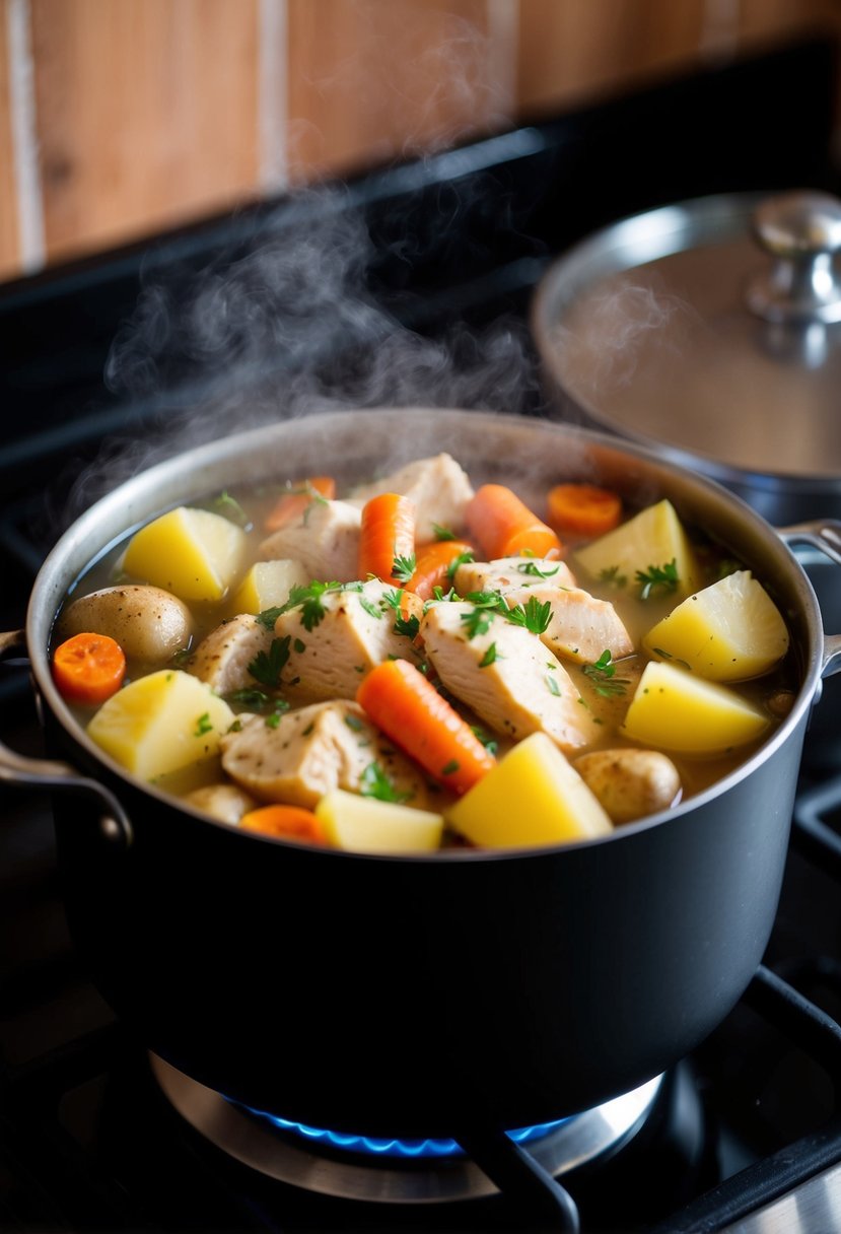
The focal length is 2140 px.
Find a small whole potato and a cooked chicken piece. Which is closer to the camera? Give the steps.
Small whole potato: pixel (132, 621), depth ≈ 70.5 cm
Cooked chicken piece: pixel (319, 757), depth ≈ 63.2 cm
Compare the depths: 63.2 < 70.5
Closer: cooked chicken piece
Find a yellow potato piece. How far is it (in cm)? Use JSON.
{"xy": [530, 801], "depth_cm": 61.6}
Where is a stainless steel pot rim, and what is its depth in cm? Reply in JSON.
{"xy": [241, 444], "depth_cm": 75.9}
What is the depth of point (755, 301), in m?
0.91
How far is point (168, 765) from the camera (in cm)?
65.1
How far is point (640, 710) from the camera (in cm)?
67.6
